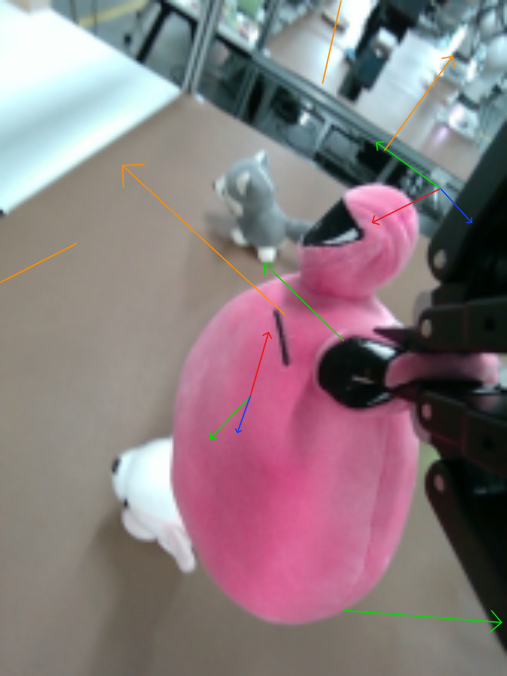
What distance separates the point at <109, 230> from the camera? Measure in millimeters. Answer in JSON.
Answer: {"answer_mm": 775}
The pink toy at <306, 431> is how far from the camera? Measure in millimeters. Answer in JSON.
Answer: {"answer_mm": 167}
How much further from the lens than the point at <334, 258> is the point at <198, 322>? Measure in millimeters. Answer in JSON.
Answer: {"answer_mm": 569}
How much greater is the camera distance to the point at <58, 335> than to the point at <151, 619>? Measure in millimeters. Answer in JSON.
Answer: {"answer_mm": 149}
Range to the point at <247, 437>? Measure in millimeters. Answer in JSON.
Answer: {"answer_mm": 172}
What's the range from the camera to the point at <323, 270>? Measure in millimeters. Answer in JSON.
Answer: {"answer_mm": 173}
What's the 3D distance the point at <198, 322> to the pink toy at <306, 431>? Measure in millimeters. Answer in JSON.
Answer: {"answer_mm": 586}
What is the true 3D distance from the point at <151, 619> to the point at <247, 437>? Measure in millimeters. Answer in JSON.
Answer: {"answer_mm": 428}
